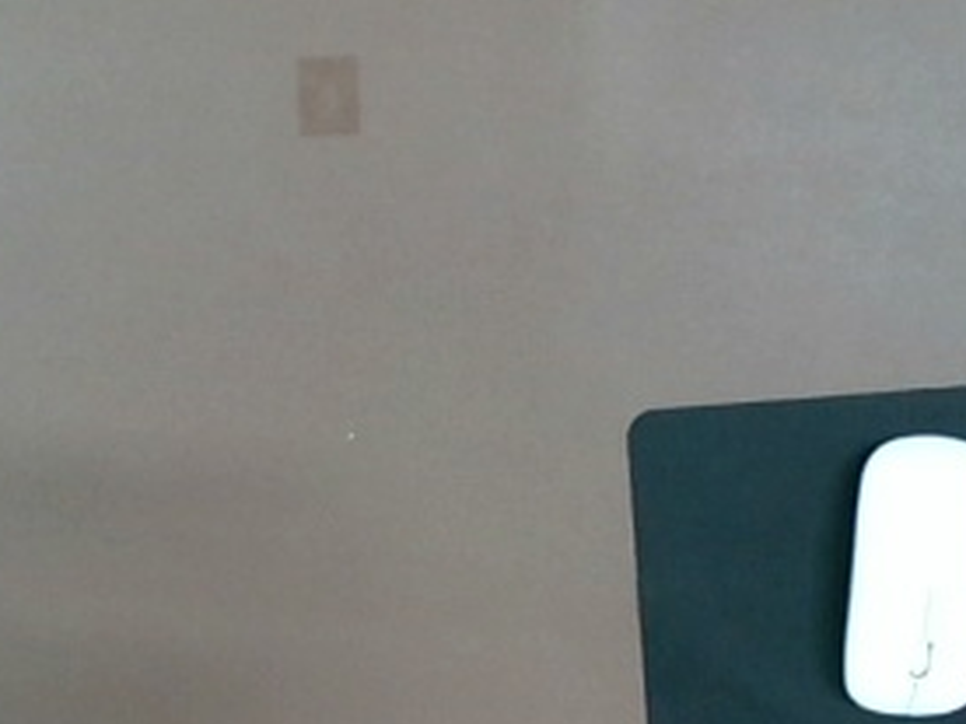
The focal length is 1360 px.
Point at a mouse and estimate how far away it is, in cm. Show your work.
Position in the image: (925, 575)
Endpoints: (916, 714), (939, 435)
Size in pixels = √((939 − 916)² + (714 − 435)²) = 280 px
True size ≈ 11.2 cm
Distance = focal length × true size ÷ size in pixels = 1360 × 11.2 ÷ 280 = 54.4 cm
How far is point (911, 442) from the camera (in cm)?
53.1
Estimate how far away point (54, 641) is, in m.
0.57
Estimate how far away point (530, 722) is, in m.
0.56
